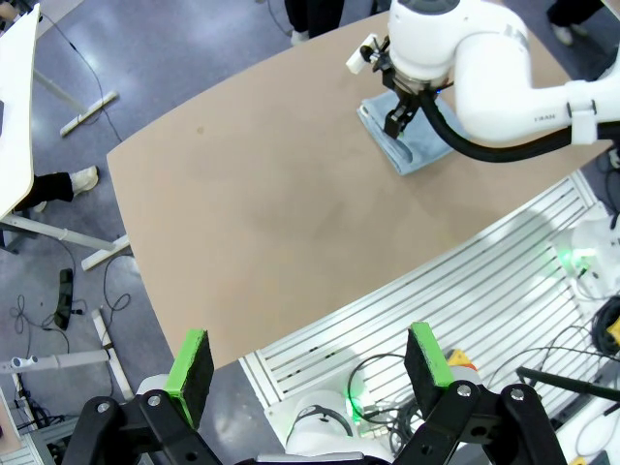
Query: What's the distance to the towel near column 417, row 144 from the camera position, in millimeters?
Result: roughly 696 mm
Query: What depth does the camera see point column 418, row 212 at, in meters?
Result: roughly 0.676 m
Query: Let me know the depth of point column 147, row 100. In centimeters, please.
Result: roughly 185.7 cm
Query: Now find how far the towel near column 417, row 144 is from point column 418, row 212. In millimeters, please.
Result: roughly 146 mm
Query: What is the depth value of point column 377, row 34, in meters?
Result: roughly 0.767 m
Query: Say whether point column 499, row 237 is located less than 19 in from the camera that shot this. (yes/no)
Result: no
